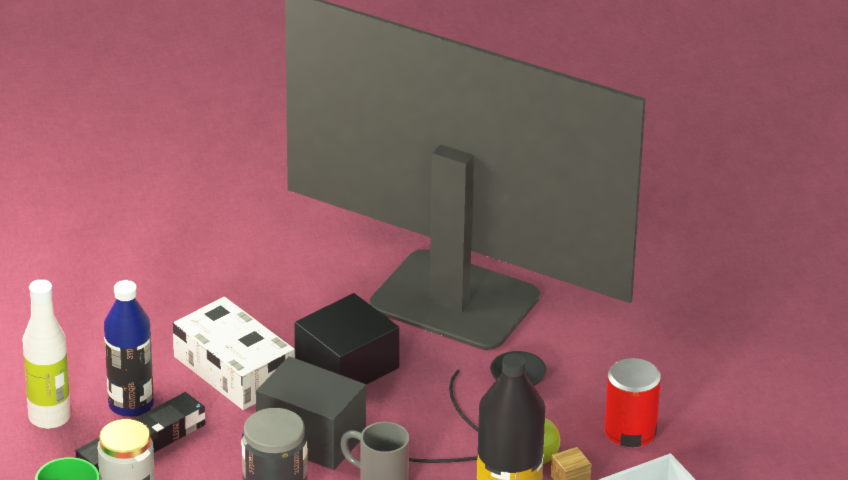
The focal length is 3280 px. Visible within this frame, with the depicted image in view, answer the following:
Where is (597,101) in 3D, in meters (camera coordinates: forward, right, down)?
(4.557, 0.241, -0.193)

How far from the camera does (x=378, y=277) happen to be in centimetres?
494.5

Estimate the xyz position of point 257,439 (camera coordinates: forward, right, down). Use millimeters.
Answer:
(4432, -225, 270)

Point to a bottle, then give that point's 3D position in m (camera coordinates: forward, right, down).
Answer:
[128, 354], at (4.606, -0.415, 0.161)

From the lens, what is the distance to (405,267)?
494.9cm

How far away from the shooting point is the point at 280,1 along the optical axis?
556.1 centimetres

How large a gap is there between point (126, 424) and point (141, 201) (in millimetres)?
734

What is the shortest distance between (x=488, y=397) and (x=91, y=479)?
568 mm

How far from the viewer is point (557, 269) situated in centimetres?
476.1

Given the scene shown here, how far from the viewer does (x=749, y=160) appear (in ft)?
17.08

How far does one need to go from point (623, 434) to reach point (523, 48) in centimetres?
103.3

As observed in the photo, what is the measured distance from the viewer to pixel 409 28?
15.276 ft

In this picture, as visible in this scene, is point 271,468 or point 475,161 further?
point 475,161

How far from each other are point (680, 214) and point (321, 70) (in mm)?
662

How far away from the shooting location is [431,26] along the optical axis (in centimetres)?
550.5

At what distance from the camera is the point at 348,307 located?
15.612ft
